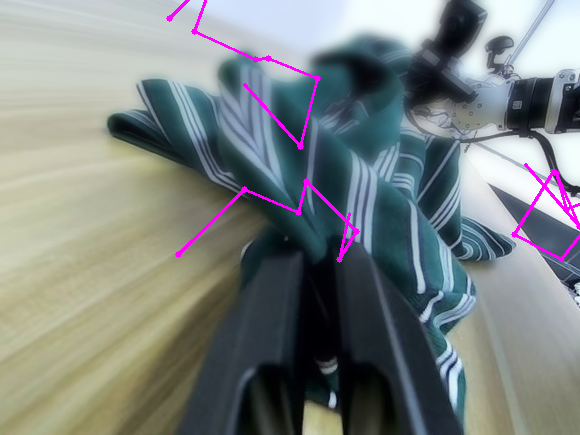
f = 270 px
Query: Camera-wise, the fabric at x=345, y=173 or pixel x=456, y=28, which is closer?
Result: the fabric at x=345, y=173
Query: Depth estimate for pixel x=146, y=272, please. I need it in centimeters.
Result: around 11.0 centimeters
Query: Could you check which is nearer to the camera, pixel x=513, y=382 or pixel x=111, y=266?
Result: pixel x=111, y=266
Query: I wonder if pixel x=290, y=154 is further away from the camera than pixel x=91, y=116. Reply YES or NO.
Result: NO
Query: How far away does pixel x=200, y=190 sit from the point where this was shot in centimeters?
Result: around 16.4 centimeters
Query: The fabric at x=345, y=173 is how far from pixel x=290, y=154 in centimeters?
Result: around 2.1 centimeters
